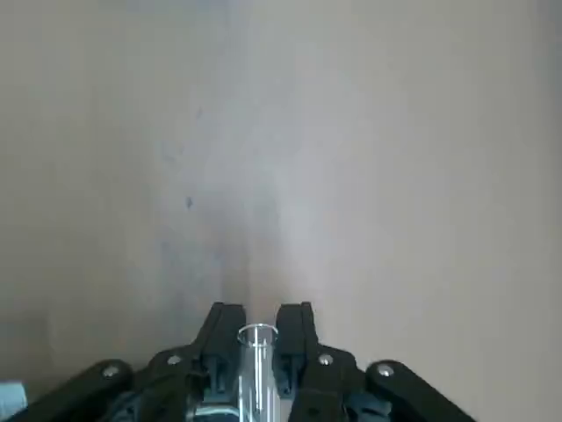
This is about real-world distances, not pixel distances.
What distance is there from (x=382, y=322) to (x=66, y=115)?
256mm

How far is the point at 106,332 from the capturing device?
0.21m

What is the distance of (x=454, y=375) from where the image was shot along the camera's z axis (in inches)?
9.15

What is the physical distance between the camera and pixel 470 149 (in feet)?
0.83

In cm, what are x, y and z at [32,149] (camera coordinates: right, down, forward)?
(-16.5, -4.3, 22.2)

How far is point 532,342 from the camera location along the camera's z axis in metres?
0.24

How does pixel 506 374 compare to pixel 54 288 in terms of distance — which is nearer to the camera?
pixel 54 288

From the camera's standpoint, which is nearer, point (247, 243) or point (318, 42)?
point (247, 243)

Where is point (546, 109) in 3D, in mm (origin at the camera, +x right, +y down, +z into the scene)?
(204, -82, 262)

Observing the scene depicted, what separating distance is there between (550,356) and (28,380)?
34.8 centimetres

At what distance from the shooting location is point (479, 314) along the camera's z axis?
0.784ft

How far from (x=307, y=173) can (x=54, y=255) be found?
174 mm

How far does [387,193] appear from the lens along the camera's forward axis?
0.794 ft

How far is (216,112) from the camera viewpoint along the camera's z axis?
0.24 m

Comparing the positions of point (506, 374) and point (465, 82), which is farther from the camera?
point (465, 82)

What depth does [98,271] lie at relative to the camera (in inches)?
8.57

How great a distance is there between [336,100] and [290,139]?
46 millimetres
